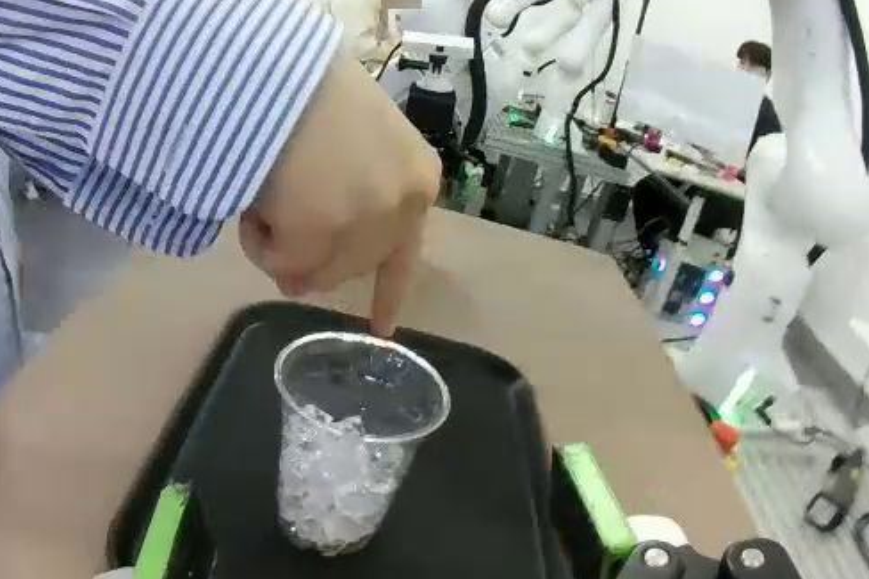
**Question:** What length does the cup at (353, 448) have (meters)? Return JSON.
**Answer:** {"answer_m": 0.124}

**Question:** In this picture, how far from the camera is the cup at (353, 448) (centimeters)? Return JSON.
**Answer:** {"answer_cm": 30.8}

